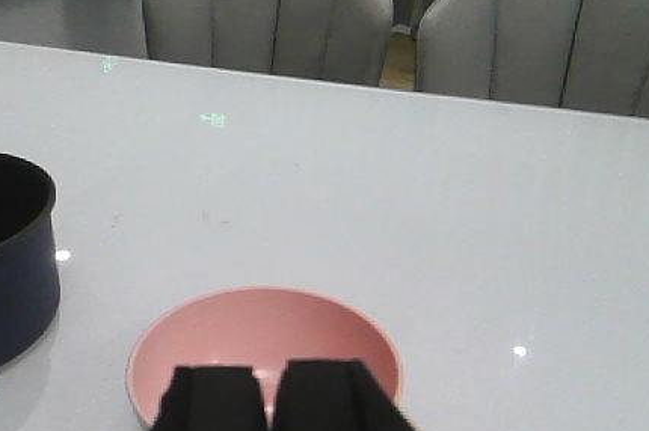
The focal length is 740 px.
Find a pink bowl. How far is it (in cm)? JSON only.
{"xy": [261, 327], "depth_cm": 42.9}
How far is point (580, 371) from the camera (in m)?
0.455
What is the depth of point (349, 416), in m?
0.101
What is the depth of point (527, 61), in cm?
127.9
